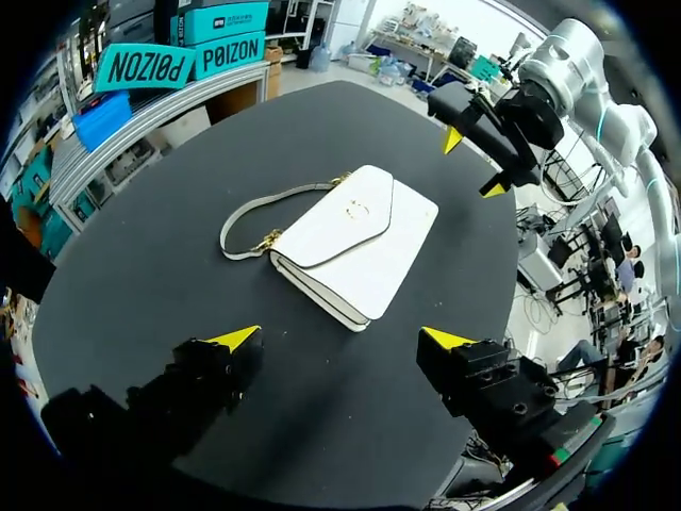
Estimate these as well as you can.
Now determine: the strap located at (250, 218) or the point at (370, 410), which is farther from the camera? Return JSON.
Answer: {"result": "strap located at (250, 218)"}
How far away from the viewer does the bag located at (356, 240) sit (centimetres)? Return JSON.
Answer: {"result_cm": 24.6}
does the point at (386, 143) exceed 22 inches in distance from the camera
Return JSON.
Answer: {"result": false}
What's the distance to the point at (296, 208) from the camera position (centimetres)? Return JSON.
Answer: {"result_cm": 31.6}
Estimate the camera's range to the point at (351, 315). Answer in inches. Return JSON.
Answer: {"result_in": 8.9}
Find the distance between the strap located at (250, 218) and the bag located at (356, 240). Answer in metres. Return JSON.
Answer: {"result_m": 0.152}
